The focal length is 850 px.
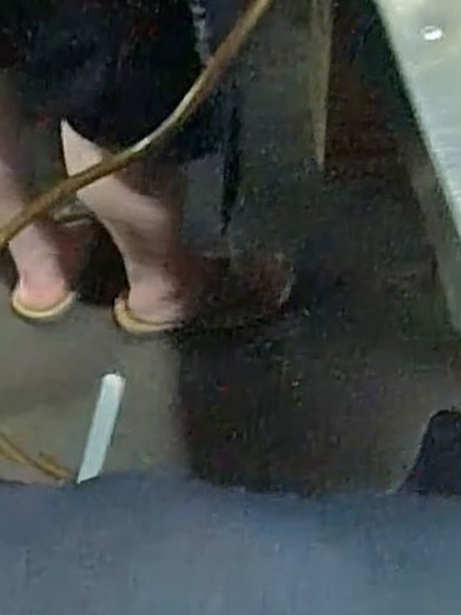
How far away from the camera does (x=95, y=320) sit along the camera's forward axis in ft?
3.981

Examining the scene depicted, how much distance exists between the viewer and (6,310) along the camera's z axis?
3.989 feet

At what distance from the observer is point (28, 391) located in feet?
4.178

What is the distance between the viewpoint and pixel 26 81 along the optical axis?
2.722 feet

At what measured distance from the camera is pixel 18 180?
0.956 meters

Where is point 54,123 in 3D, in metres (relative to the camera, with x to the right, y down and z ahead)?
(-0.177, -0.186, 0.873)

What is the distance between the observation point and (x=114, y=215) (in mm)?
929

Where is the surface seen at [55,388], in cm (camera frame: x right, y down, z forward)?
(-26.0, 12.1, 127.3)

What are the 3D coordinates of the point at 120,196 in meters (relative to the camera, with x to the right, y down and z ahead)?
(-0.115, -0.116, 0.900)

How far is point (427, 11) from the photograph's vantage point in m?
0.520

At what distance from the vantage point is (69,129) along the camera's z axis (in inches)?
33.40

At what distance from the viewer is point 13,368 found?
4.123ft
